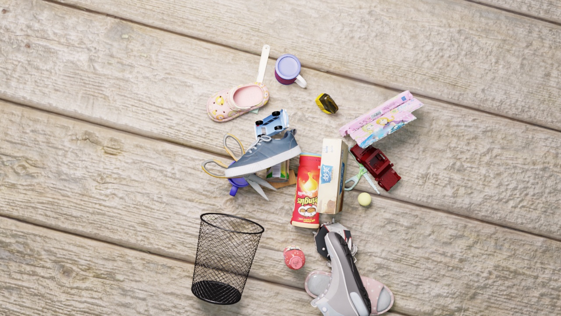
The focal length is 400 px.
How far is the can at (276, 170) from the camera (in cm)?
118.7
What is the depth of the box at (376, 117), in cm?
117.2
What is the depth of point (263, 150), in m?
1.053
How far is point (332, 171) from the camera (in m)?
1.128
